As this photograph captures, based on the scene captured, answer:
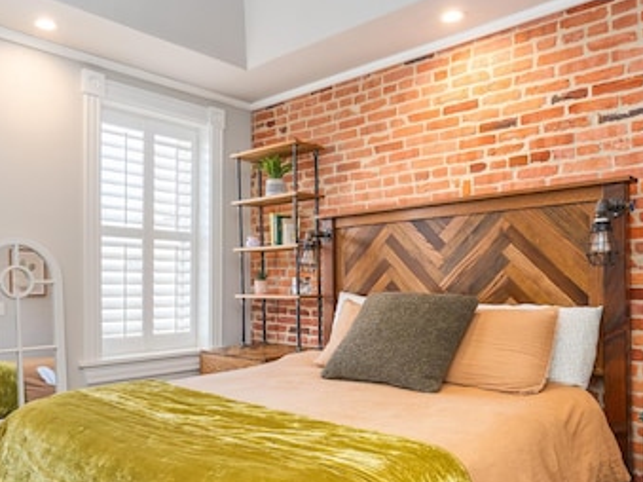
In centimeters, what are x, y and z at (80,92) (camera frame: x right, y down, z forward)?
(-152, -93, 354)

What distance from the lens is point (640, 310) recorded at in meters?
2.82

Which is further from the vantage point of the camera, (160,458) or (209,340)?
(209,340)

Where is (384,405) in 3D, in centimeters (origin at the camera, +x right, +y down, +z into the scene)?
(23, 63, 221)

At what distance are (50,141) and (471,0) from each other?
2.47 metres

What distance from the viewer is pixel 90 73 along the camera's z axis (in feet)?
11.7

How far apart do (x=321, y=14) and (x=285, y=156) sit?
1.20 meters

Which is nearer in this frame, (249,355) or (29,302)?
(29,302)

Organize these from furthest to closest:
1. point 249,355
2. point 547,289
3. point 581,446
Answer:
point 249,355, point 547,289, point 581,446

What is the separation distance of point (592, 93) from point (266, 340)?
107 inches

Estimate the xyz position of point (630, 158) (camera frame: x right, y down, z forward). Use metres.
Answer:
(1.44, -0.38, 2.90)

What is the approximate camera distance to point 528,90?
323 cm

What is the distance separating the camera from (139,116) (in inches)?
156

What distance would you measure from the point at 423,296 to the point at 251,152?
1.89 m

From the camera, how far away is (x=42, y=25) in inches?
124

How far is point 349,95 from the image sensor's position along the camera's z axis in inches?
158

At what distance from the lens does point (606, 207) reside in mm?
2741

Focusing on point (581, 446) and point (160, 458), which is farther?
point (581, 446)

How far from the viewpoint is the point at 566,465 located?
2188 millimetres

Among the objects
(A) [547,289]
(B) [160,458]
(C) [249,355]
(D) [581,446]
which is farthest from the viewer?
(C) [249,355]

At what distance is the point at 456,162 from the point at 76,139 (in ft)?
7.57

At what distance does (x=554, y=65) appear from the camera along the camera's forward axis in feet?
10.3

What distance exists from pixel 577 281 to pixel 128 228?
8.91 feet
